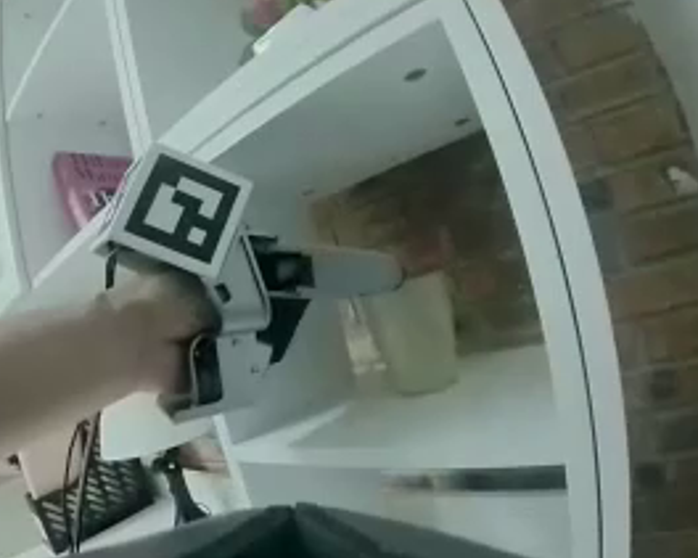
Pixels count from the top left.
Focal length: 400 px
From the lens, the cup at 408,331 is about 33 centimeters away.
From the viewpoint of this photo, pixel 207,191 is 21 centimeters away.
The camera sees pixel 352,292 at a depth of 27 centimeters.
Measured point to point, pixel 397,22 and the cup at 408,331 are 22 centimeters apart.
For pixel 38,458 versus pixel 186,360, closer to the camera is pixel 186,360.
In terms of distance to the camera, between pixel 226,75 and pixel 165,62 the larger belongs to pixel 226,75.
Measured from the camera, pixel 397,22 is 21 centimeters away.
